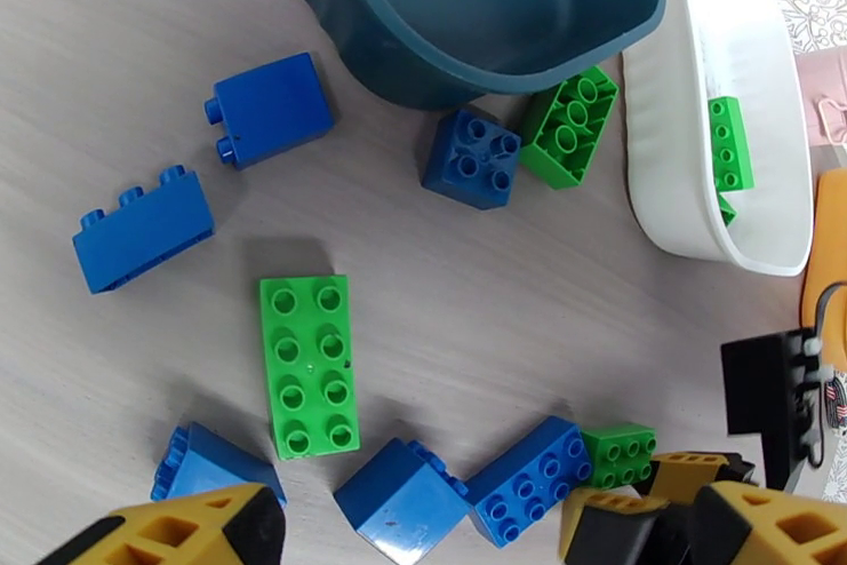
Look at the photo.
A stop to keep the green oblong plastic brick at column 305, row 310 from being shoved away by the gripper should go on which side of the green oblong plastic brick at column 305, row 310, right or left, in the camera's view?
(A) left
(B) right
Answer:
A
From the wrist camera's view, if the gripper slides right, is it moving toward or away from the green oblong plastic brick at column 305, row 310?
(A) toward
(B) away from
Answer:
B
